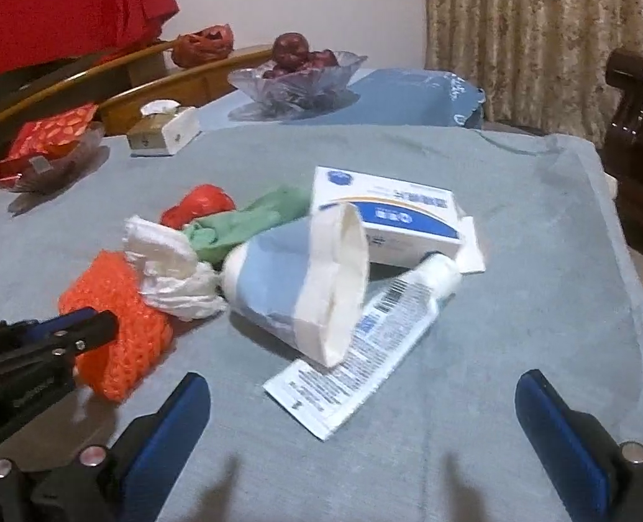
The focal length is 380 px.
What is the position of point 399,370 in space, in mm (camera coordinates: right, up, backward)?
(42, -61, -201)

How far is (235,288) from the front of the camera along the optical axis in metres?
0.219

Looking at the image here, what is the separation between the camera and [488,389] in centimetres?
17.9

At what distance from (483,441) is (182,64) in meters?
1.548

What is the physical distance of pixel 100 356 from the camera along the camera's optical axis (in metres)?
0.197

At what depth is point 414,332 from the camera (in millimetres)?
208

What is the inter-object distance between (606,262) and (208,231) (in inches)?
11.45

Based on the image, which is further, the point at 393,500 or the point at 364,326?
the point at 364,326

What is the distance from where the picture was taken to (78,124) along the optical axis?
60.1 cm

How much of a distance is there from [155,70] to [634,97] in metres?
1.778

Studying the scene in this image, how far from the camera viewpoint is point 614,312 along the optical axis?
0.180 m

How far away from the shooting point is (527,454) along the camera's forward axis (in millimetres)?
145

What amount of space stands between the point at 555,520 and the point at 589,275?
0.169 meters

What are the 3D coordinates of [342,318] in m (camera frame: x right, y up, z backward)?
(0.011, -0.030, -0.199)

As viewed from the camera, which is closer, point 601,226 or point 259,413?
point 259,413

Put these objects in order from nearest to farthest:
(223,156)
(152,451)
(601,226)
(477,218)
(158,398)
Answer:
(152,451), (158,398), (601,226), (477,218), (223,156)

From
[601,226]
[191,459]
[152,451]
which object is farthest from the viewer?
[601,226]

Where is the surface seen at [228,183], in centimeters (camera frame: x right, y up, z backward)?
(-11.1, 9.2, -44.1)

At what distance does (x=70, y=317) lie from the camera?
18.5cm

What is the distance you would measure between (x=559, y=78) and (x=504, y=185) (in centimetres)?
192.1

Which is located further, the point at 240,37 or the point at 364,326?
the point at 240,37

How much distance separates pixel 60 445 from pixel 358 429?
192 mm

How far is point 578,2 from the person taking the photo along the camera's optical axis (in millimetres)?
1286
